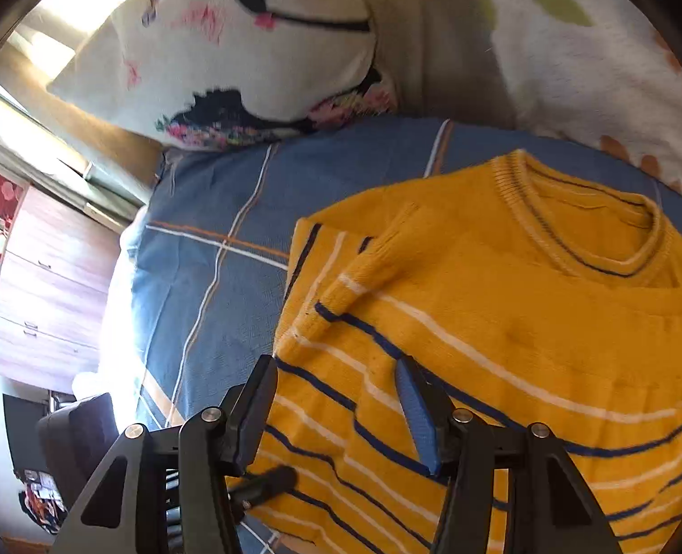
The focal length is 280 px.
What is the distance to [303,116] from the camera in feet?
0.83

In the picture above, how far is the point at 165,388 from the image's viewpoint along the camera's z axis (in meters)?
0.28

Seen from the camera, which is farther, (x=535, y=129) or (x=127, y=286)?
(x=127, y=286)

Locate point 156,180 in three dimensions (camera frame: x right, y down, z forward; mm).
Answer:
(-396, -213, 476)

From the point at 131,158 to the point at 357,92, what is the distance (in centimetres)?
52.6

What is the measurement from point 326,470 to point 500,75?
34.2cm

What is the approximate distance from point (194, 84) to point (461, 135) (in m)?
0.25

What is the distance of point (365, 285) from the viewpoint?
0.17m

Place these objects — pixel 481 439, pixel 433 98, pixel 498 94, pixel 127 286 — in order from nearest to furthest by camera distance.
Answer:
pixel 481 439 < pixel 498 94 < pixel 433 98 < pixel 127 286

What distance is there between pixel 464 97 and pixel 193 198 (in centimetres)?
37.5

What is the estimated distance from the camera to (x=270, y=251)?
26.4 cm

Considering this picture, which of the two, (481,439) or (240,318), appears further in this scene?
(240,318)

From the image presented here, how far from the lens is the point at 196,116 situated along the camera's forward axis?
23.4 cm

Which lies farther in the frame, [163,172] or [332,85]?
[163,172]

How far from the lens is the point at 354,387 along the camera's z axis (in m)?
0.16

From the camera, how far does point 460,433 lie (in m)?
0.07

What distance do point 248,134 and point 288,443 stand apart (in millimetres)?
317

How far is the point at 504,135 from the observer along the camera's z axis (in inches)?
7.73

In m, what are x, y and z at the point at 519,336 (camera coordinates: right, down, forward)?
(0.104, 0.033, 0.135)

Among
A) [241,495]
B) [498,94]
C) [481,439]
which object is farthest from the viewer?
[498,94]

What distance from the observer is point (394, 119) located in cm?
25.5

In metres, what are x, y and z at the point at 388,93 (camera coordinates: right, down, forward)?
(0.051, -0.194, 0.244)

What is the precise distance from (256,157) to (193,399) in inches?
11.76
